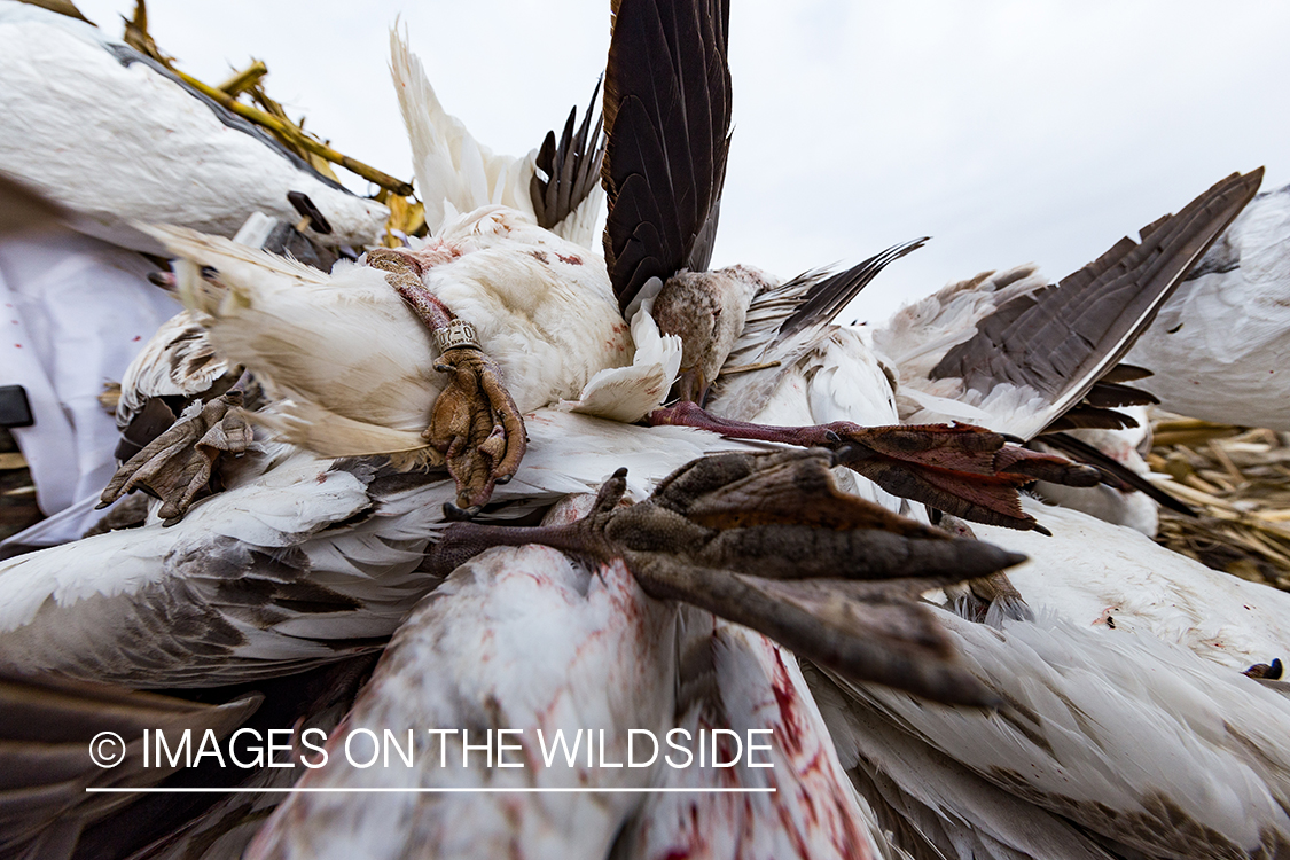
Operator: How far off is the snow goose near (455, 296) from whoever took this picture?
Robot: Estimated at 29.7 centimetres.
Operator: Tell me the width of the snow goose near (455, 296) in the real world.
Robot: roughly 22.6 centimetres
